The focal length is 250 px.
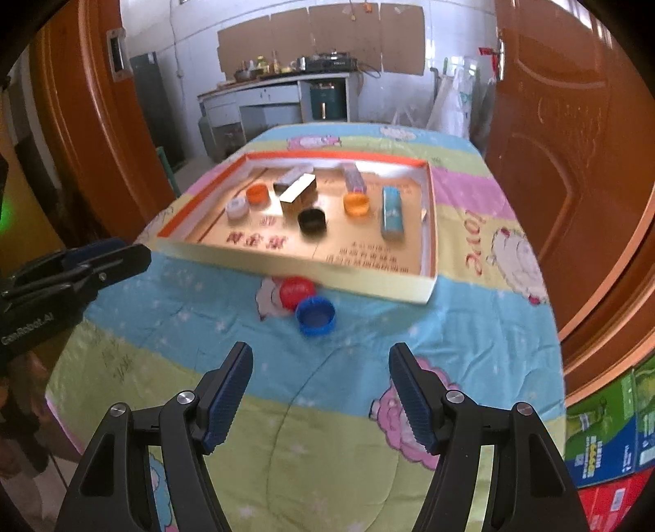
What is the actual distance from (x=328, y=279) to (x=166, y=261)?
0.203 metres

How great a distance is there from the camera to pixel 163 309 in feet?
0.717

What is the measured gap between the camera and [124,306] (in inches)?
8.80

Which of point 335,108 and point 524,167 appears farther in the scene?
point 335,108

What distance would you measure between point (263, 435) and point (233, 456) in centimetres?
2.7

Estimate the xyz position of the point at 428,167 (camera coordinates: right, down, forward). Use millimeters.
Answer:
(143, -154, 300)

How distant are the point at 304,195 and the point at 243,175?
0.157 metres

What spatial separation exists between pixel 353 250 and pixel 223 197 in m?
0.223

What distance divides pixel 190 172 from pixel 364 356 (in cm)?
266.9

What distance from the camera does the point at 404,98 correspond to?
5.028 feet

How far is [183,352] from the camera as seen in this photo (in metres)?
0.188

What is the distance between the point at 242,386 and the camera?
0.314 feet

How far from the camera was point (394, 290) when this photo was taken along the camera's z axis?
193mm

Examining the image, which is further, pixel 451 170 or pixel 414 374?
pixel 451 170

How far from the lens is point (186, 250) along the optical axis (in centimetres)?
24.5

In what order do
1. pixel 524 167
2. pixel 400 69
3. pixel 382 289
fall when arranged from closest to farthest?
pixel 382 289
pixel 524 167
pixel 400 69

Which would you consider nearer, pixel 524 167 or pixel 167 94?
pixel 524 167

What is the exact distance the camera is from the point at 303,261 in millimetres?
200

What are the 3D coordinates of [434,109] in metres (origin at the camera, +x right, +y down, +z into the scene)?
(0.686, -1.050, 1.183)

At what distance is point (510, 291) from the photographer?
0.646 feet

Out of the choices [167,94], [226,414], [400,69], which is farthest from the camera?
[167,94]

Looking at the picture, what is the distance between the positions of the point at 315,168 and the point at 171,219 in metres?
0.225

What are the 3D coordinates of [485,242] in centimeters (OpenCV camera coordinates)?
(18.4, -4.2, 24.2)
